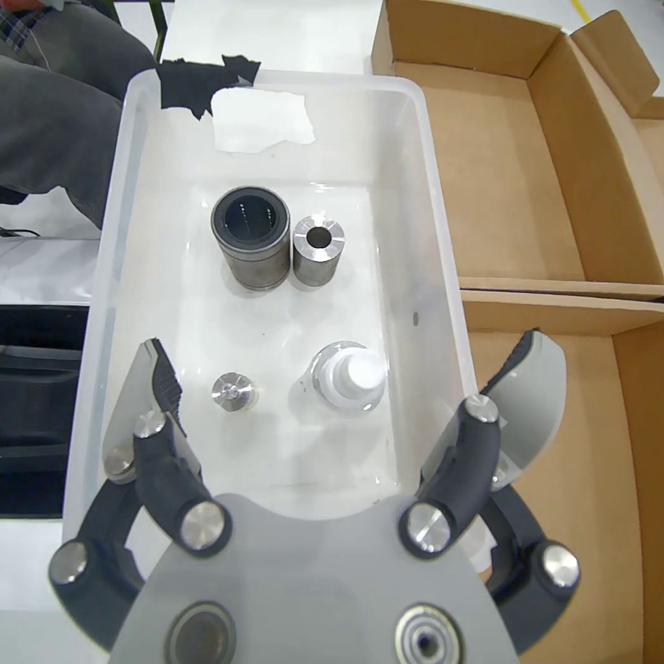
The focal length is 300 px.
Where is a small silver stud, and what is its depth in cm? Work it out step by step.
Location: (231, 390)
Edge pixels: (212, 397), (254, 386)
Apparent size = √((254 − 212)² + (397 − 386)²) = 43 px
Actual size ≈ 2.6 cm
Distance from the camera = focal length × actual size / apparent size = 300 × 2.6 / 43 = 18.1 cm
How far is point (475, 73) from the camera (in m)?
0.347
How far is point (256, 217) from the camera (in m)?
0.218
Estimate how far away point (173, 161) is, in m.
0.252
